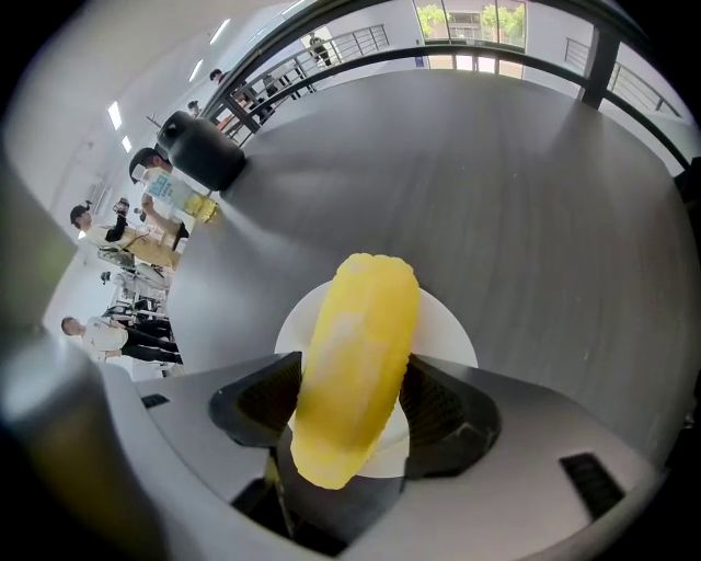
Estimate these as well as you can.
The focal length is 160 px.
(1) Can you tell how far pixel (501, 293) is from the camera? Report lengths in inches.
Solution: The depth is 3.4 inches.
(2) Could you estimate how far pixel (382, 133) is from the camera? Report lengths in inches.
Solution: The camera is 6.5 inches from pixel (382, 133).
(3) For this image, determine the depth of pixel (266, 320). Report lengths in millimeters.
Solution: The camera is 162 millimeters from pixel (266, 320).
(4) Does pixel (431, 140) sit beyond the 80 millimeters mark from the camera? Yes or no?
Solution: yes
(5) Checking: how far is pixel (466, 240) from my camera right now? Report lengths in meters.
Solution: 0.104 meters or so.
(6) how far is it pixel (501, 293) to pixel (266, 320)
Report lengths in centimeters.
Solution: They're about 20.4 centimeters apart.
